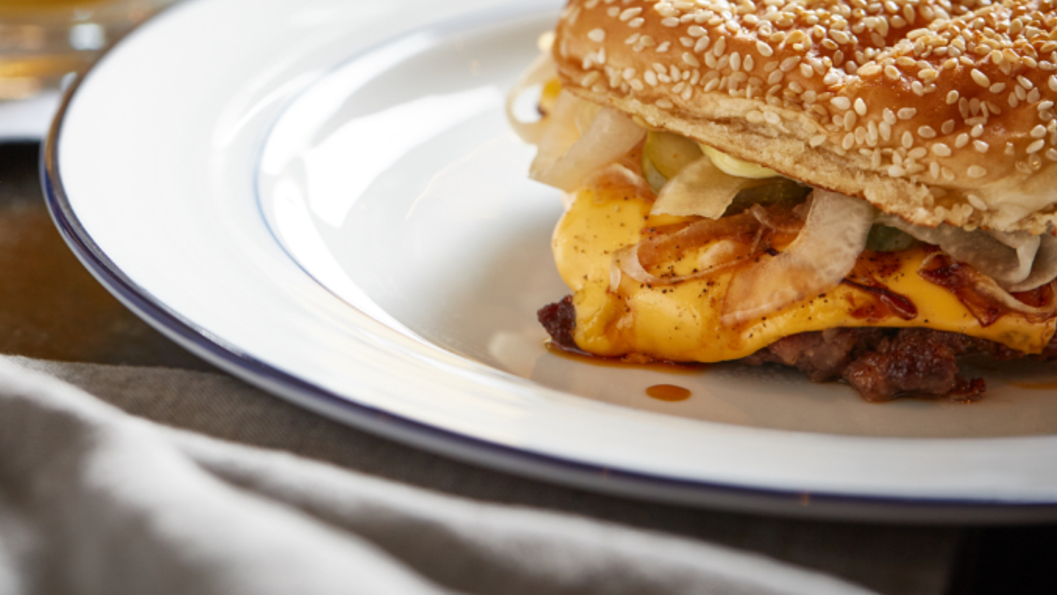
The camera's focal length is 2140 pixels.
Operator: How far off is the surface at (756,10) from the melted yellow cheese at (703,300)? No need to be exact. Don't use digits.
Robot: Five centimetres.
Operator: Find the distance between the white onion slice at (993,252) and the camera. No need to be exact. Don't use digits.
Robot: Thirty-five centimetres.
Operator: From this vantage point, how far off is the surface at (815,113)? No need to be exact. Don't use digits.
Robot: Thirty-five centimetres.
